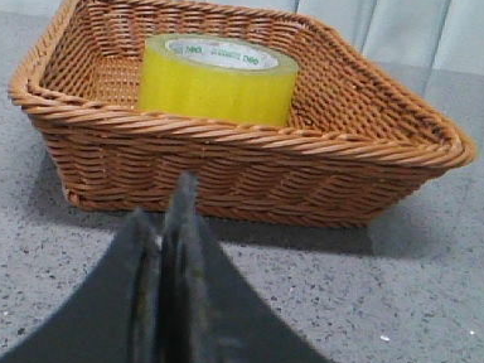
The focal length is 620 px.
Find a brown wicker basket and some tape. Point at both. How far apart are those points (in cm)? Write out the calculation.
Brown wicker basket: at (361, 143), depth ≈ 29.4 cm
Tape: at (195, 76), depth ≈ 39.4 cm
Gap in the image plane ≈ 8.4 cm
Depth gap = 39.4 - 29.4 = 10.0 cm
Total distance = √(gap in the image plane² + depth gap²) = √(8.4² + 10.0²) = 13.1 cm
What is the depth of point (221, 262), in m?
0.097
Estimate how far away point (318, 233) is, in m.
0.344
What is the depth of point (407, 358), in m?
0.258
